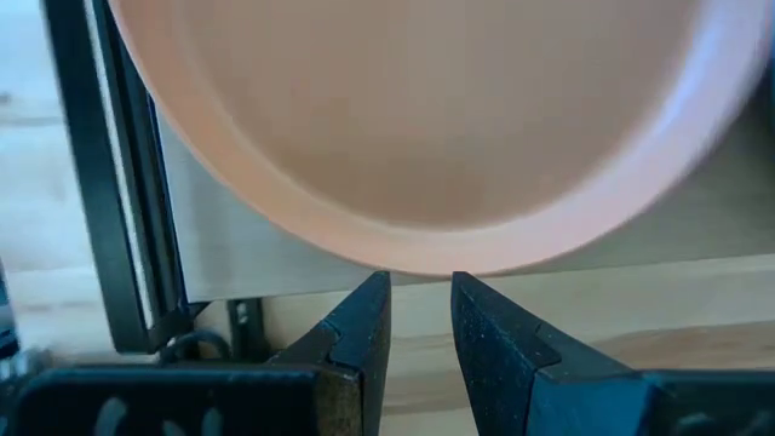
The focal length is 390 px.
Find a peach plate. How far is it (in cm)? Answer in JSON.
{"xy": [424, 121], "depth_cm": 14.1}
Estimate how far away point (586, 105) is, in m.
0.14
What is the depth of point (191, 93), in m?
0.12
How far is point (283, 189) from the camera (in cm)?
13.6
